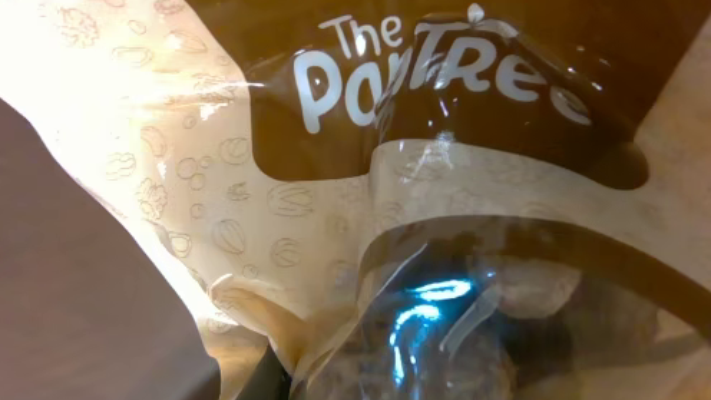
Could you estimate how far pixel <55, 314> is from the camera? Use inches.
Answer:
Estimated at 4.9 in.
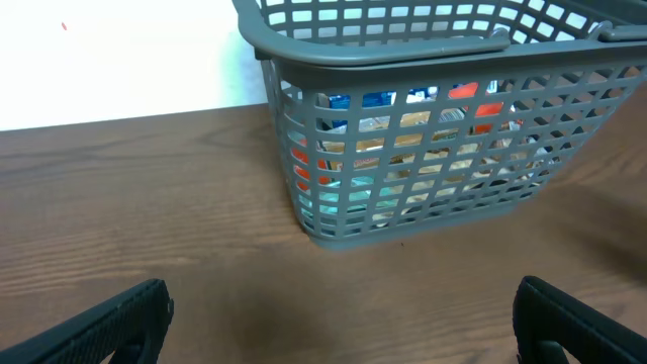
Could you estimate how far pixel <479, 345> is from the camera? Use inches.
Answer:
Estimated at 13.7 in.
